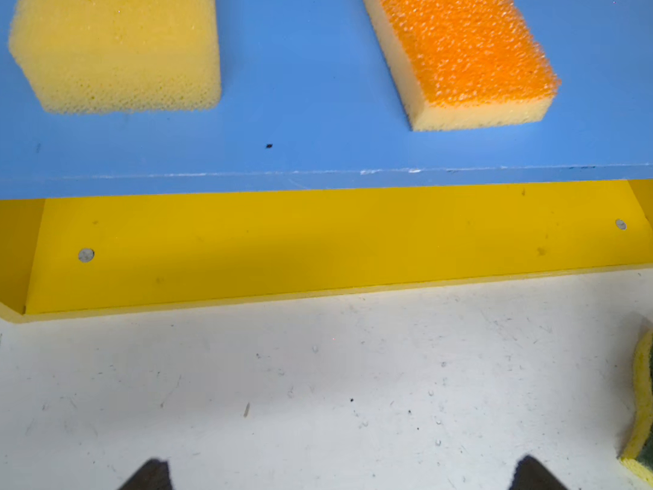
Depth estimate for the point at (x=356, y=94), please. 7.5 inches
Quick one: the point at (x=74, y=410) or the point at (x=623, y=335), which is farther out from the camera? the point at (x=623, y=335)
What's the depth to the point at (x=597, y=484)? 10.5 inches
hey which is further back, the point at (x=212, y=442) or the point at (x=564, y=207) the point at (x=564, y=207)
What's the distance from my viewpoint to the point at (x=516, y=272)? 12.4 inches
